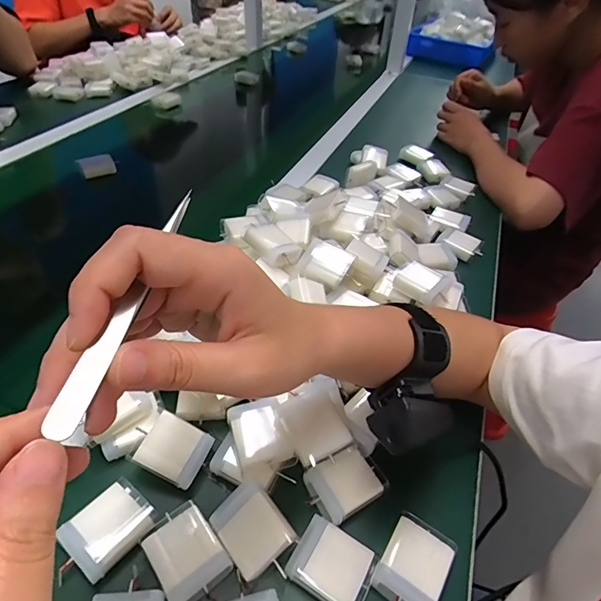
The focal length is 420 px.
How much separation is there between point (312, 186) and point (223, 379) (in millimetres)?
536

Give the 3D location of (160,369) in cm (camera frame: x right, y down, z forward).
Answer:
(-5.2, 2.6, 15.6)

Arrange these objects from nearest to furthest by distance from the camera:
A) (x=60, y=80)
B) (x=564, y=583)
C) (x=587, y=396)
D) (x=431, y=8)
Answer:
1. (x=587, y=396)
2. (x=564, y=583)
3. (x=60, y=80)
4. (x=431, y=8)

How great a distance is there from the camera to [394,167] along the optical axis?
0.68 m

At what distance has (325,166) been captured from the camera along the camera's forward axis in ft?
4.74

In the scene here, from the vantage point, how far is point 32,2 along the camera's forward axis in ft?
4.08

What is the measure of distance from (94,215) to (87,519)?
966 mm

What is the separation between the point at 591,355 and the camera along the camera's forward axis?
0.28 m

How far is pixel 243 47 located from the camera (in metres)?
1.22

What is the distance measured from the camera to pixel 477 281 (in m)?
0.53

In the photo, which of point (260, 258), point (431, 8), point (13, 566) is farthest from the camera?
point (431, 8)

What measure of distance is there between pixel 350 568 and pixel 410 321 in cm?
16.6

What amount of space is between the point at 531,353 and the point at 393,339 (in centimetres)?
11.8

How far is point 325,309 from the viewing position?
0.23 meters

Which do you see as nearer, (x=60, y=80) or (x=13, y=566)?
(x=13, y=566)

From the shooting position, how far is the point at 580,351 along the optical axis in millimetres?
286

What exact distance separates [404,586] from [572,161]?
0.63 m

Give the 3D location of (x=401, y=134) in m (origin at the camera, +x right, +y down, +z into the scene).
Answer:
(0.310, -0.509, 1.298)

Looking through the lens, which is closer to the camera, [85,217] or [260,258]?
[260,258]

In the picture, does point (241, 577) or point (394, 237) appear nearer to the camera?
point (241, 577)

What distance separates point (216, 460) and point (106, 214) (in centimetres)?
97.1

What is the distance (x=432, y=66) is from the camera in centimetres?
137.1

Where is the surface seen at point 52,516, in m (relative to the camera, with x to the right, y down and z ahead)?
(-0.070, 0.061, 0.119)
